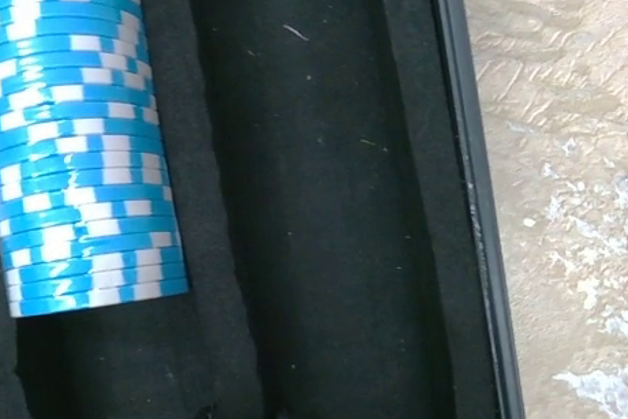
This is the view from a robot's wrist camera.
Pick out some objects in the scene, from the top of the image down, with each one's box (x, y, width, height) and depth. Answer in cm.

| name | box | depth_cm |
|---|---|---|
| blue poker chip | [3, 232, 177, 38] | 11.8 |
| blue poker chip | [4, 246, 180, 41] | 12.5 |
| blue poker chip | [7, 263, 180, 39] | 12.2 |
| blue poker chip | [10, 280, 180, 38] | 11.9 |

